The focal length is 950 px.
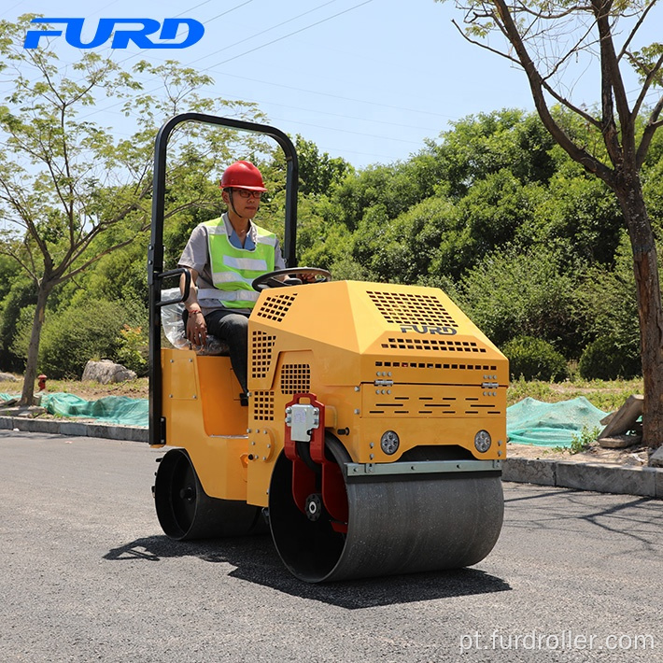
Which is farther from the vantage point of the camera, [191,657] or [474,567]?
[474,567]

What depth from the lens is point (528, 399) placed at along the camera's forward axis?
1245 cm

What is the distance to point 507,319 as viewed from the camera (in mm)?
22094

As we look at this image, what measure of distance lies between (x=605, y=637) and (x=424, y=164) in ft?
100

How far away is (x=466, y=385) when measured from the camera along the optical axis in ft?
15.3

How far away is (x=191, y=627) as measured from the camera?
12.5 ft

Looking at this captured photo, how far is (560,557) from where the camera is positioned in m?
5.30

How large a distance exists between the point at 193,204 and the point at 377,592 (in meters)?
16.3

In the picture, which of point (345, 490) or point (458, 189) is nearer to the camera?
point (345, 490)

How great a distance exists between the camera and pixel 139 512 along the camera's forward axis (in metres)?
6.91

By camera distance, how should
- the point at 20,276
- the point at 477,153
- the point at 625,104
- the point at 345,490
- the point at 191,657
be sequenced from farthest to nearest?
1. the point at 20,276
2. the point at 477,153
3. the point at 625,104
4. the point at 345,490
5. the point at 191,657

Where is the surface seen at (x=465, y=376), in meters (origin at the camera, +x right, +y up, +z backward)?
(0.66, -0.22, -4.66)

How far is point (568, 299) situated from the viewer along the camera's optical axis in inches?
872

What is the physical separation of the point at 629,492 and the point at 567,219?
57.6 ft

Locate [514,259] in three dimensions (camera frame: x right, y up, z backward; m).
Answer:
(4.70, 1.85, -24.41)

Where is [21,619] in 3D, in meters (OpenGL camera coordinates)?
(-1.29, -1.20, -3.96)

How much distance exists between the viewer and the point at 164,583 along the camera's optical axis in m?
4.63

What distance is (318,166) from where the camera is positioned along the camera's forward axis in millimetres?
51156

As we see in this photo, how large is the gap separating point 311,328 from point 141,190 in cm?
1606

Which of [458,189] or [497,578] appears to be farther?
[458,189]

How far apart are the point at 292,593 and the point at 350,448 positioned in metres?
0.73

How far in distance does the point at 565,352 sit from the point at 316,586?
18466 millimetres

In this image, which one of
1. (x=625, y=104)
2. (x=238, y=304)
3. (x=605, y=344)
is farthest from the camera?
(x=605, y=344)
